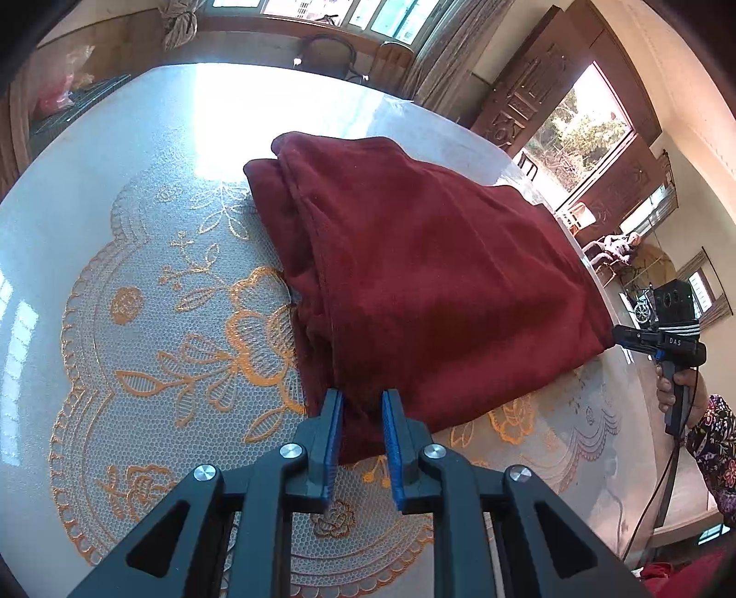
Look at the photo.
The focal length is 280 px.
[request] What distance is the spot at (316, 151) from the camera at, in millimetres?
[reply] I'd say 218 mm.
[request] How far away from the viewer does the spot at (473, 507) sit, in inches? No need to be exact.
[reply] Roughly 2 in from the viewpoint.
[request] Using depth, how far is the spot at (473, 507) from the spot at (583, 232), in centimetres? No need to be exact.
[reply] 533 cm
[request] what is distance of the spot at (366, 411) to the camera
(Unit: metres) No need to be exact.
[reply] I'd say 0.14 m.
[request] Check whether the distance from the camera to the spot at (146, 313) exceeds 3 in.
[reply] Yes.
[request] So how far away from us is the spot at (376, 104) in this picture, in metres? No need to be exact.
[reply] Maybe 0.47 m.
